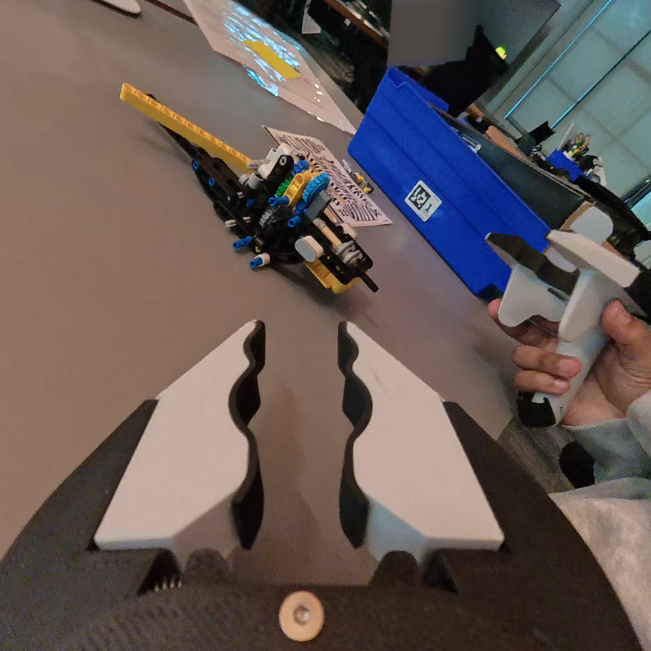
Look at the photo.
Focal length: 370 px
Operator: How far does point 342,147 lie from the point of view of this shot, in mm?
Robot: 541 mm
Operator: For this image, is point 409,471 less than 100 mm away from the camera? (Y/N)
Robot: Y
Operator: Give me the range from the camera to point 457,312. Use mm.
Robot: 415 mm
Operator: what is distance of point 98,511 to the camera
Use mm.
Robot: 62 mm
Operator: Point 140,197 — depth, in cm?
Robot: 22.9 cm
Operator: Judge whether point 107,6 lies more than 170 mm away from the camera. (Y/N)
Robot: Y
